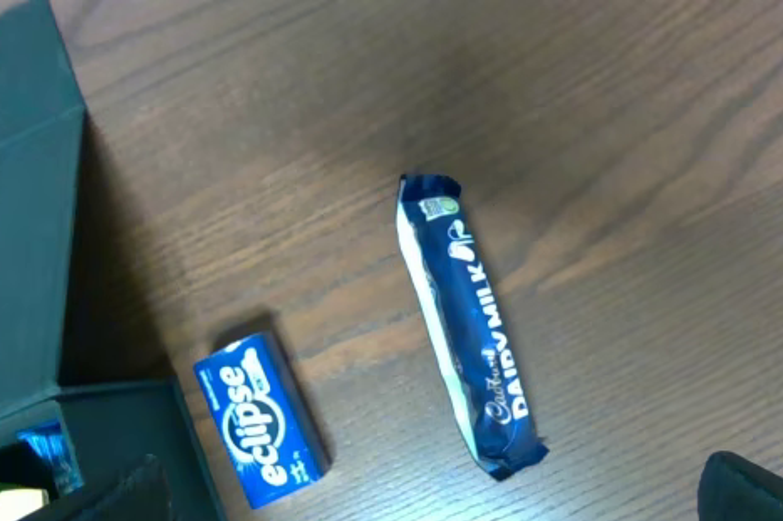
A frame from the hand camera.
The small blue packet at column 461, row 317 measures 3.5 centimetres across.
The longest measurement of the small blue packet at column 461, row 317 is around 14.5 centimetres.
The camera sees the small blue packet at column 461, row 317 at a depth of 25.0 centimetres.
